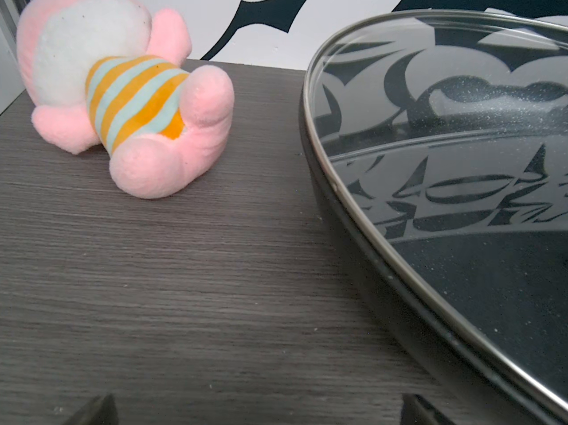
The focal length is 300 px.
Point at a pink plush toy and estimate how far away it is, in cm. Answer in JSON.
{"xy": [131, 105], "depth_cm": 18.9}
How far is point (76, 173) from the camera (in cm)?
23.4
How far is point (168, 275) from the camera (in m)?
0.186
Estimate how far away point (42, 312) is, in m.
0.166
